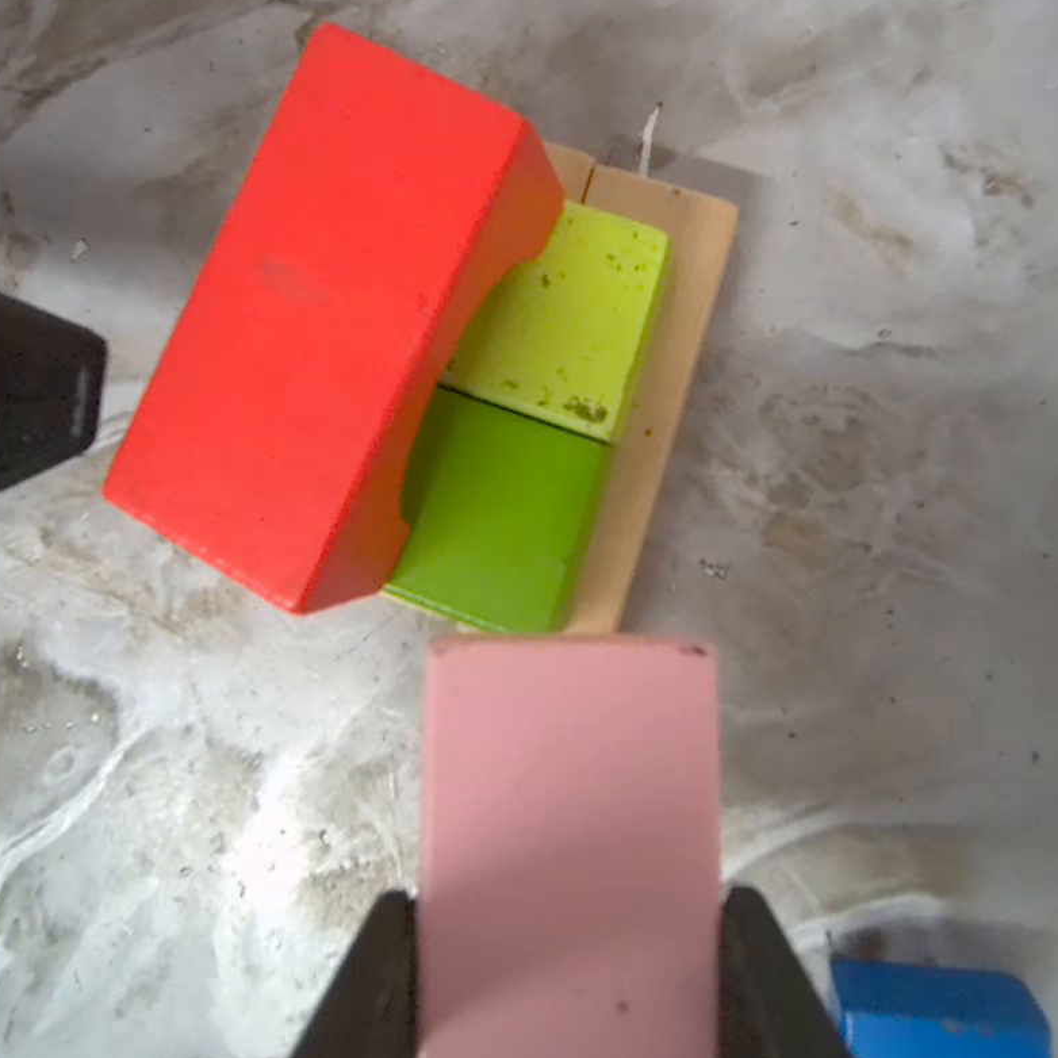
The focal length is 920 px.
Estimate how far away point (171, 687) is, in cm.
17.0
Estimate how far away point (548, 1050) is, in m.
0.084
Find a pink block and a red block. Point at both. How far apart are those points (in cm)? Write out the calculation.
Pink block: at (575, 789), depth ≈ 8.8 cm
Red block: at (403, 192), depth ≈ 10.2 cm
Difference in the image plane ≈ 6.0 cm
Depth difference = 10.2 − 8.8 = 1.4 cm
Straight-line distance = √(difference in the image plane² + depth difference²) = √(6.0² + 1.4²) = 6.2 cm
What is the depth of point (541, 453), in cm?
13.1
